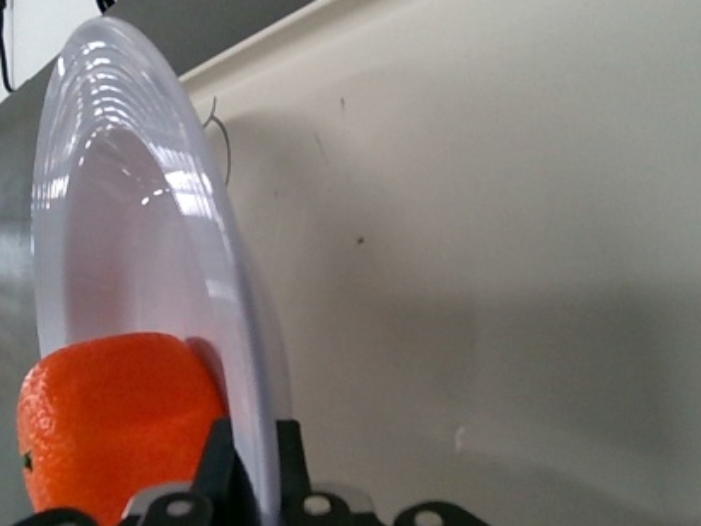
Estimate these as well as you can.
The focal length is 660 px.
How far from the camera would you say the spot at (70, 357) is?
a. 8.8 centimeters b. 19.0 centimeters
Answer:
b
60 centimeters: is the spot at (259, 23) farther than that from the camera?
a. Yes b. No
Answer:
b
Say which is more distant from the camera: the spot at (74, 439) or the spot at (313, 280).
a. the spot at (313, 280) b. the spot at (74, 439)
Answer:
a
